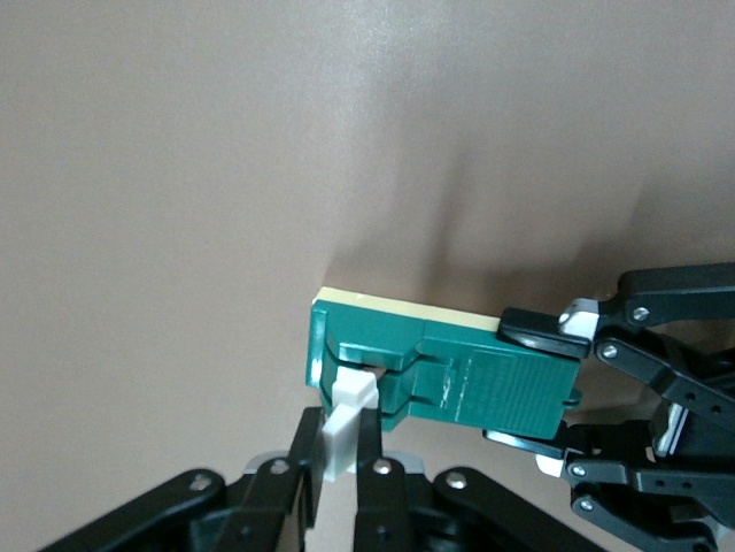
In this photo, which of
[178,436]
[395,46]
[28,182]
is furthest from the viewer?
[178,436]

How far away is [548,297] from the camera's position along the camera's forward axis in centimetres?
20.3

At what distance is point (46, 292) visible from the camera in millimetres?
248

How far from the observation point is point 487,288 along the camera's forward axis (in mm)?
206

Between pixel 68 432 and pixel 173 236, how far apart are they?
0.542 ft

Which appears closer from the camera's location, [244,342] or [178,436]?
[244,342]

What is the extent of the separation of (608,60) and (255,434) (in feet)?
0.823

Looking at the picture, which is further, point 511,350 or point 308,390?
point 308,390

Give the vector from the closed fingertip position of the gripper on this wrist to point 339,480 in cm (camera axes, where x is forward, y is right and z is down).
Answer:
(9.3, -0.7, 5.8)

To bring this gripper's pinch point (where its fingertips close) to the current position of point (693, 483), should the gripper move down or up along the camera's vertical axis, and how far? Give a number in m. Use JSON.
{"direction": "down", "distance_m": 0.019}

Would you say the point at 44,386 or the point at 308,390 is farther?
the point at 44,386

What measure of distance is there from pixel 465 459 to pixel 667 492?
0.094m

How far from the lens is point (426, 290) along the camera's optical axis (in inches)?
8.30

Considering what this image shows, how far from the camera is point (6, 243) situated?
0.242 meters

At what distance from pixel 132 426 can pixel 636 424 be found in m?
0.277

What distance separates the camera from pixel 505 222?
0.195m

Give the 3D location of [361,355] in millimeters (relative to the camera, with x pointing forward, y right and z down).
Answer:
(177, -4, 31)

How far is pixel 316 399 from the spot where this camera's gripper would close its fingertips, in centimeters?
8.1

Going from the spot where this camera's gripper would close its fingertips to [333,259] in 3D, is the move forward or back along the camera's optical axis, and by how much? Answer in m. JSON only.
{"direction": "forward", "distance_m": 0.049}

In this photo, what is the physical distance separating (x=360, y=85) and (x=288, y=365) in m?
0.143

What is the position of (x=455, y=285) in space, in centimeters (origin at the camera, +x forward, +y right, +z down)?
(20.8, 4.0, 0.4)

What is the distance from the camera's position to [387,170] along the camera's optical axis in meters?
0.195

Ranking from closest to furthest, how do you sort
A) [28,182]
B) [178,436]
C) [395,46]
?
[395,46] < [28,182] < [178,436]

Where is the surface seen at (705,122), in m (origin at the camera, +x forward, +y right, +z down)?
(0.170, 0.130, -0.060)

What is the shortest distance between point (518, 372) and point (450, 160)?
94 mm

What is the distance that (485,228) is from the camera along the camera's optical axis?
0.197 meters

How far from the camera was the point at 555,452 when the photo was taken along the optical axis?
0.640 feet
